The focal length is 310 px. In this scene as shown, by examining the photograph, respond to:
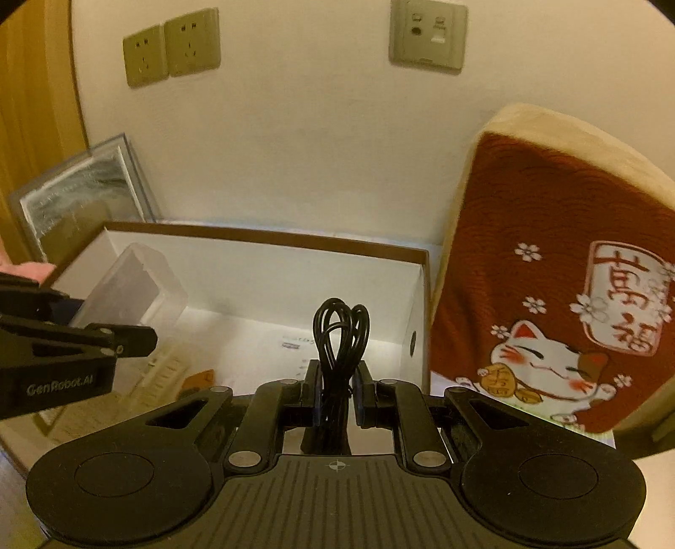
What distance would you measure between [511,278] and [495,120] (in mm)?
110

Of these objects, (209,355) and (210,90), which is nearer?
(209,355)

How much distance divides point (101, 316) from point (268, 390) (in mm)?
131

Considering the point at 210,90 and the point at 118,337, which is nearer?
the point at 118,337

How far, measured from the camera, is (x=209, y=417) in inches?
2.78

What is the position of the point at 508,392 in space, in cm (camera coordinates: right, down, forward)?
(15.5, 9.0, 24.5)

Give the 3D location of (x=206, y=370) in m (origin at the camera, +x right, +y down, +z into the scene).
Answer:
(-0.126, 0.075, 0.282)

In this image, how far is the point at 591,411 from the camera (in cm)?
20.1

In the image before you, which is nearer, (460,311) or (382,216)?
(460,311)

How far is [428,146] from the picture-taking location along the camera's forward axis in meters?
0.35

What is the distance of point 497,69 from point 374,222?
26.9 cm

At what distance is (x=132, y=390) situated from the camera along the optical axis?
0.22m

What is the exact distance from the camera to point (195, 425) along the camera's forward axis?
0.217 feet

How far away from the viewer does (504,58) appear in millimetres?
246

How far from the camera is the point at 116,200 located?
393 mm

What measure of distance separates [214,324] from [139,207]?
0.894 feet

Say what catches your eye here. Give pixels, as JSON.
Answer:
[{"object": "coiled black cable", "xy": [341, 325]}]

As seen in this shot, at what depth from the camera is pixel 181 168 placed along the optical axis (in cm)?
41.8
